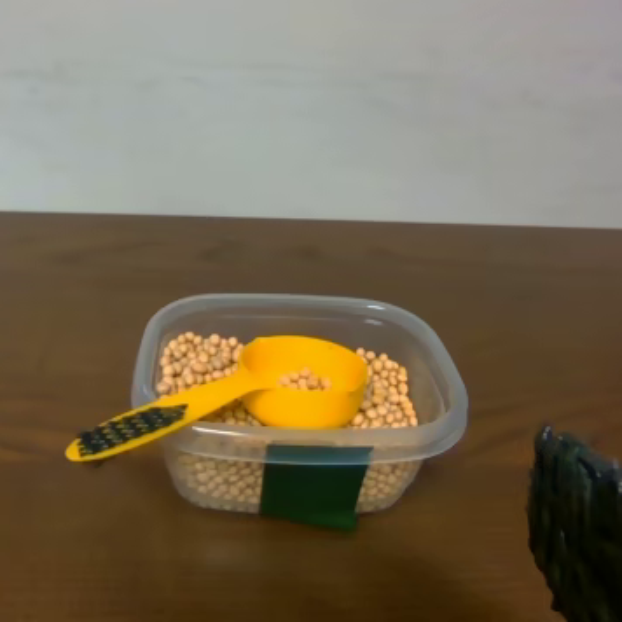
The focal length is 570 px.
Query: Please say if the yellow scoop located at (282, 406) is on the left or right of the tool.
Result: Right
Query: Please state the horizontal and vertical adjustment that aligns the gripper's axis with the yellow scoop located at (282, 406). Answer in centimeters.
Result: Right by 2.4 centimetres; down by 8.1 centimetres
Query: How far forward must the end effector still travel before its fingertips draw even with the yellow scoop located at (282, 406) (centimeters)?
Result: 14.8 centimetres
